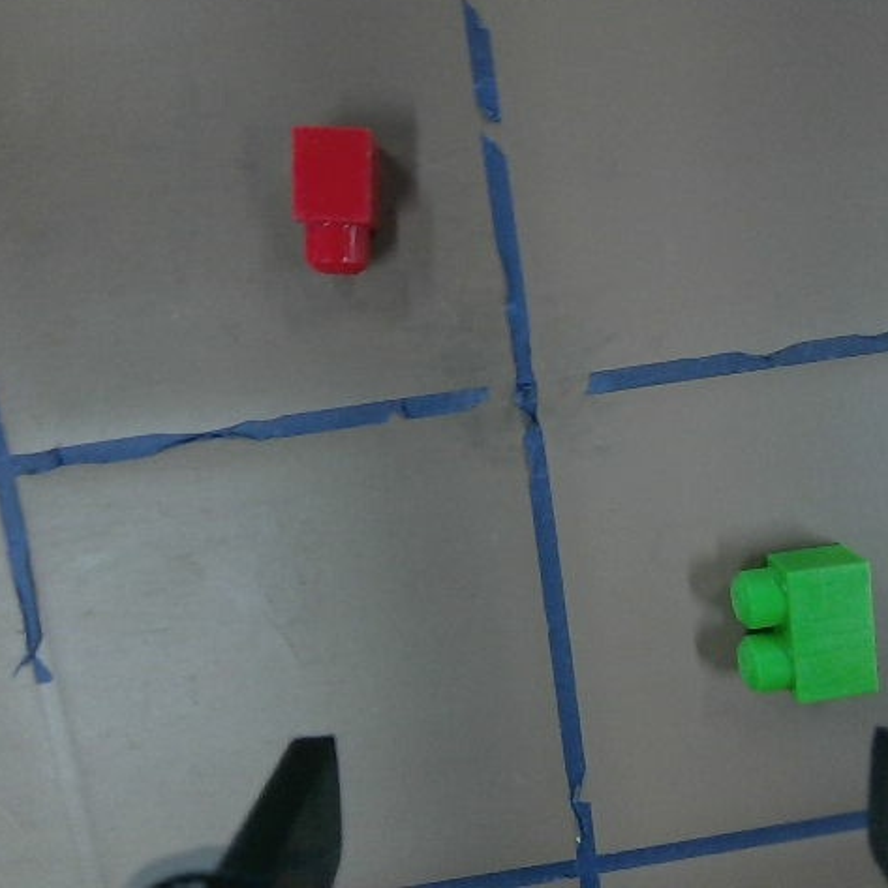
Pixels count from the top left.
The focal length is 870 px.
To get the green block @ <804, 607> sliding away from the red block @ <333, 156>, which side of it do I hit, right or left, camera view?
left
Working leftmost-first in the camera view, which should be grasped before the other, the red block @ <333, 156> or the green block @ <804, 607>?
the red block
